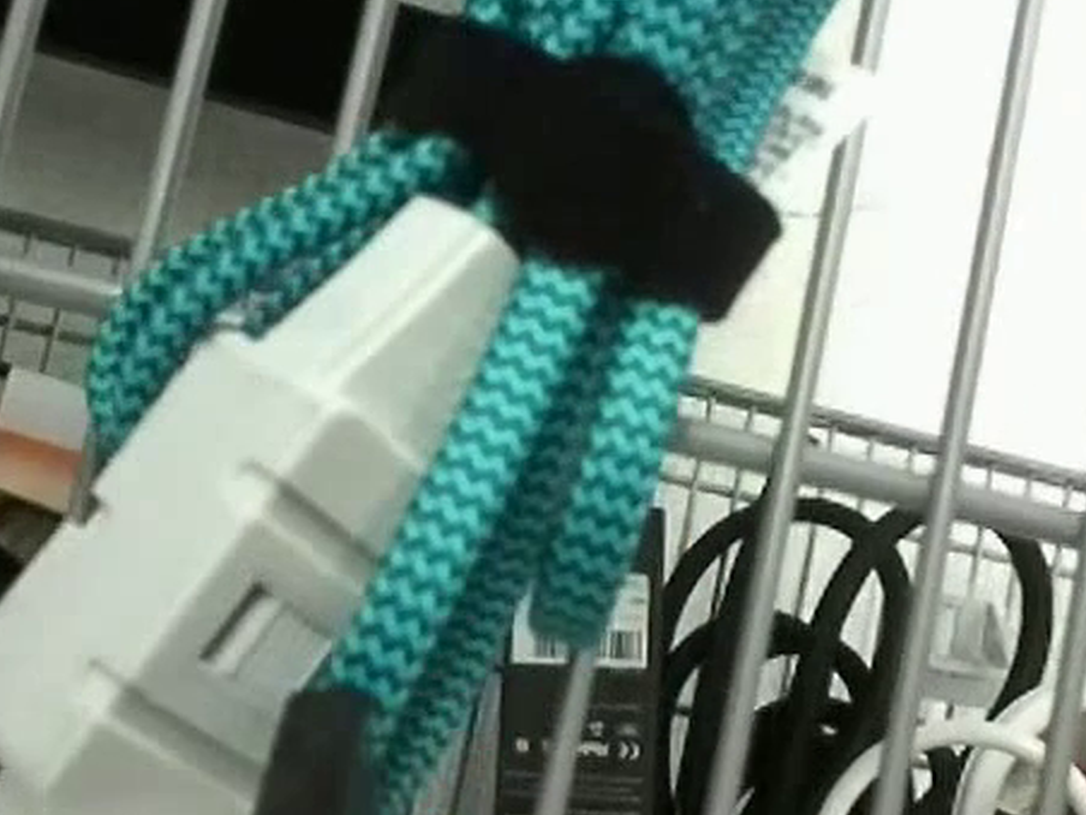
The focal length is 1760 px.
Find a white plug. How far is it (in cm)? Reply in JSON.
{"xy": [174, 614], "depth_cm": 16.8}
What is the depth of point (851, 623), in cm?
83.1
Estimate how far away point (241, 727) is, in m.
0.175
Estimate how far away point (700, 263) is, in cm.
18.0
